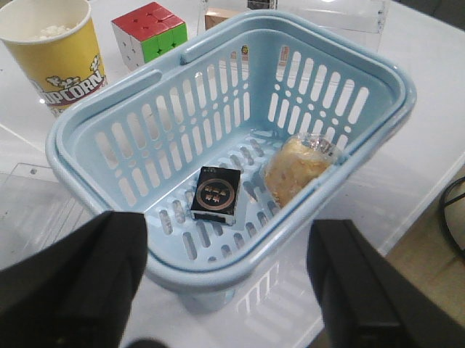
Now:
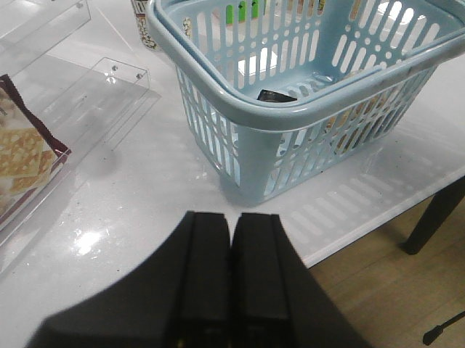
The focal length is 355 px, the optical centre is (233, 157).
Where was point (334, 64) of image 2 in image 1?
[271, 120]
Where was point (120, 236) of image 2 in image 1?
out of view
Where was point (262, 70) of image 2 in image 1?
[198, 145]
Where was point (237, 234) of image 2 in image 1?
on the gripper
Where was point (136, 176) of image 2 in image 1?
hidden
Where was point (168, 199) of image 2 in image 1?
hidden
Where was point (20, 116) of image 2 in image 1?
out of view
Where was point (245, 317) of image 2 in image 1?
on the gripper
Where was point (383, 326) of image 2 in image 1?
hidden
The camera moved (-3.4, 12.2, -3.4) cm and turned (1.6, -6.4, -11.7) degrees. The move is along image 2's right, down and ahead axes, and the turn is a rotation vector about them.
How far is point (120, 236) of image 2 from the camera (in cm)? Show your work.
In image 1: out of view, so can't triangulate
Depth by eye ≈ 39.9 cm
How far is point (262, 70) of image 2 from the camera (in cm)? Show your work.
In image 1: (198, 145)
Lens distortion: small
Corrected for the turn = (198, 145) rotated by (-1.6, 6.4, 11.7) degrees = (240, 152)
Shift in y = 152 - 70 = 82 px
Pixels from centre = 152 - 157 = -5 px
Depth = (focal length * move down - pixels from centre * move ahead) / shift = (355 * 12.2 - (-5) * (-3.4)) / 82 = (4331 - 17) / 82 = 4314 / 82 = 52.6 cm
